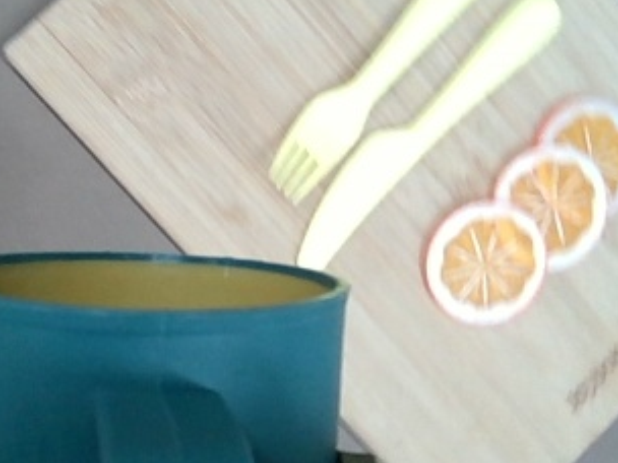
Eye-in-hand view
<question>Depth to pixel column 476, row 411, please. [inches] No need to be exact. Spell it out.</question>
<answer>Sixteen inches.</answer>
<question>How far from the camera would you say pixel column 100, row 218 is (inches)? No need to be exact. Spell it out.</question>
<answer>Fourteen inches.</answer>
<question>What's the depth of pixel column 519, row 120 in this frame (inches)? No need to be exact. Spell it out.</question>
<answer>Fifteen inches.</answer>
